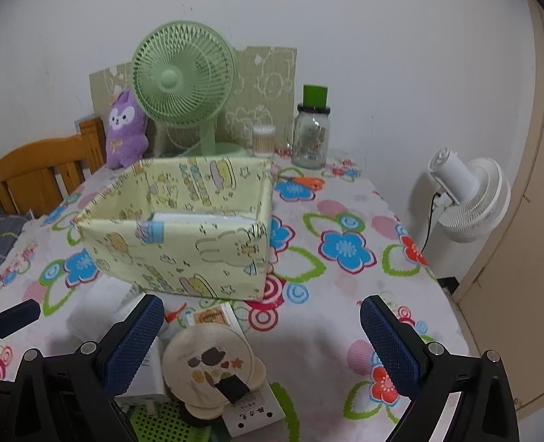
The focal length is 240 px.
Guess how far pixel column 243, row 214 is from the lens. In centimeters, please.
34 cm.
Distance of pixel column 231, row 241 from the lens in centimeters?
19 cm.
What's the depth of pixel column 272, row 227 in this frame in centimeters?
35 cm.
Quick one: depth of pixel column 224, row 359 in centimeters?
16 cm.
Can you tell how far pixel column 328, row 301 is from the camera in centimeters?
24 cm.
What distance is pixel column 197, row 121 from the camera at in centimeters?
41 cm.
So how far away from us is pixel column 275, row 382 in this picture in centimeters?
17 cm.
